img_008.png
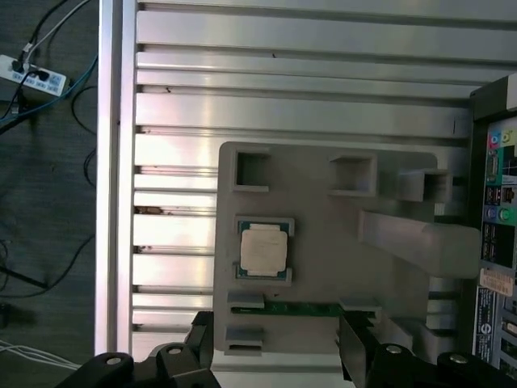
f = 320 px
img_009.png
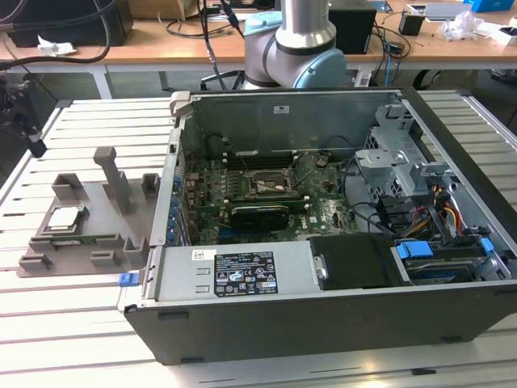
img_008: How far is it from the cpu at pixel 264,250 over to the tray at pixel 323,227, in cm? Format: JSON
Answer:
{"result_cm": 6.4}
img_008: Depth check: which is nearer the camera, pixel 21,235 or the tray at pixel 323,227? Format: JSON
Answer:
{"result": "tray at pixel 323,227"}
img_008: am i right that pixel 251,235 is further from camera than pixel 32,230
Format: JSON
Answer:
{"result": false}
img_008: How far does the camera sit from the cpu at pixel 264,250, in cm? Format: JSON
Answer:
{"result_cm": 29.9}
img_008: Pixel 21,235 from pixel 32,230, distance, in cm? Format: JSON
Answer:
{"result_cm": 4.5}
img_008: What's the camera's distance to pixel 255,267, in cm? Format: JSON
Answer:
{"result_cm": 30.0}
